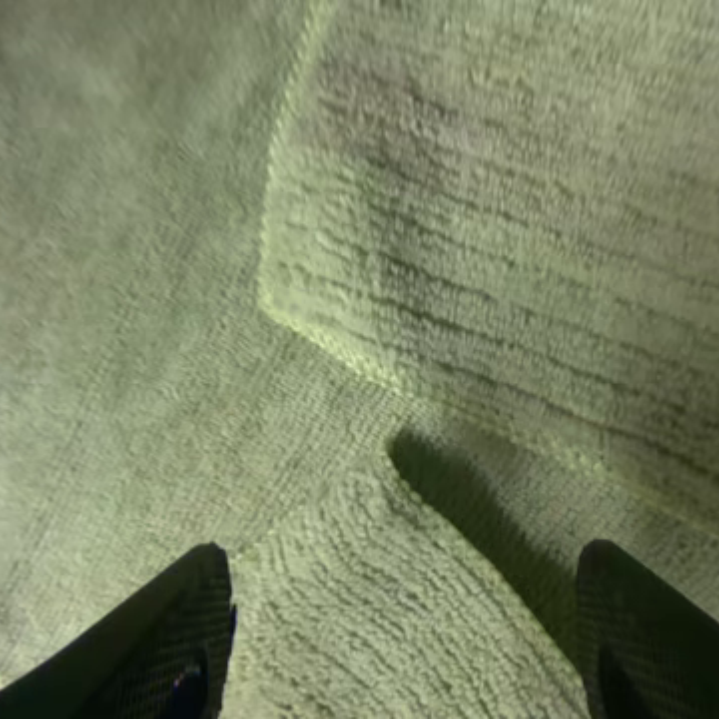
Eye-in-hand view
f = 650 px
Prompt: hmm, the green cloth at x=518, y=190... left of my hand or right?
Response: right

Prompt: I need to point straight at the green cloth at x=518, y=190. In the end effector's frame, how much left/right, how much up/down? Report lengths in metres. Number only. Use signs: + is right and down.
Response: 0.023, -0.049

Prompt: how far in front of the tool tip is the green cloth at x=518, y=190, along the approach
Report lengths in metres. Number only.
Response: 0.053

